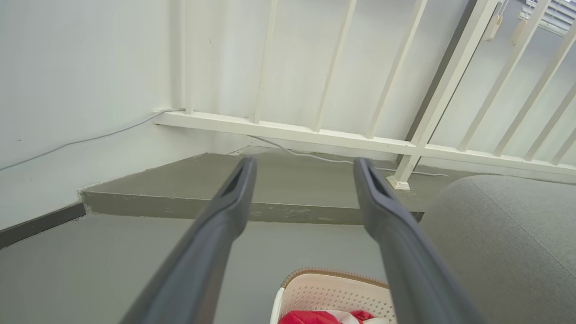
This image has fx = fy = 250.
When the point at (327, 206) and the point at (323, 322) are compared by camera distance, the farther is the point at (327, 206).
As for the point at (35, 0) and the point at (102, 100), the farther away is the point at (102, 100).
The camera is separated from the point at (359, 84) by 95.8cm.
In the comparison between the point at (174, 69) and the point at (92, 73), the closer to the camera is the point at (92, 73).
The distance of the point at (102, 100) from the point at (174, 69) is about 18.4cm.
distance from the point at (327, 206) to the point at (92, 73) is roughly 67.9cm
